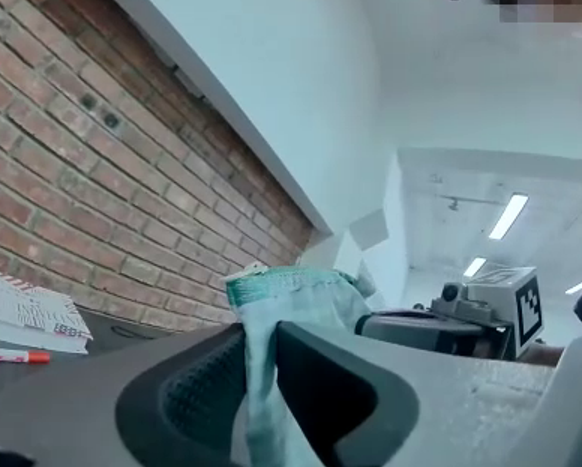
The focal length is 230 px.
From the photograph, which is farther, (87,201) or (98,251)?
(98,251)

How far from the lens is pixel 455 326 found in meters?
0.17

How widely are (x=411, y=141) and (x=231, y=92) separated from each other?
1.27m

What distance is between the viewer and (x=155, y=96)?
476 mm

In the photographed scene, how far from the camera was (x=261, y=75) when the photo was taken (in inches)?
23.56

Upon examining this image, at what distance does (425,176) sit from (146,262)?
120.80 inches

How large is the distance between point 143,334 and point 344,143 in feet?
3.94

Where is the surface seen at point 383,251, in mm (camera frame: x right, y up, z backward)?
(955, -195, -2316)

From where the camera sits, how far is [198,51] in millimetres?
419

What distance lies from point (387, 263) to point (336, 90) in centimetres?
219.5

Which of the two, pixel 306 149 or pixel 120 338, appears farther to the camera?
pixel 306 149

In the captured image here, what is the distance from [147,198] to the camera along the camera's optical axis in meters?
0.53

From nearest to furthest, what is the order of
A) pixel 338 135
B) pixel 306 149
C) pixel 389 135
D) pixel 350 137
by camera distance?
pixel 306 149
pixel 338 135
pixel 350 137
pixel 389 135

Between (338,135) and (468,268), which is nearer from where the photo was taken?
(338,135)

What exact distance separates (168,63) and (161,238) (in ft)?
1.66

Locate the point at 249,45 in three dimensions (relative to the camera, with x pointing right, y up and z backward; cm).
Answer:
(-11.0, 55.5, -53.3)

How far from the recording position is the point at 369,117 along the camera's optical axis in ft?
4.80

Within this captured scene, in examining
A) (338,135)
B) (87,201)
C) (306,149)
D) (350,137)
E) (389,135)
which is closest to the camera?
(87,201)

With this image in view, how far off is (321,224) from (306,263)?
231 mm

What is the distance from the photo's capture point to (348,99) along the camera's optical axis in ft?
3.73

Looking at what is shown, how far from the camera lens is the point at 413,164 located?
57.07 inches

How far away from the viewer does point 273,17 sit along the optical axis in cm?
57.7

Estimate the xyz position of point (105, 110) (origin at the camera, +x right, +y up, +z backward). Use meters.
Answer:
(-0.436, 0.287, -0.386)
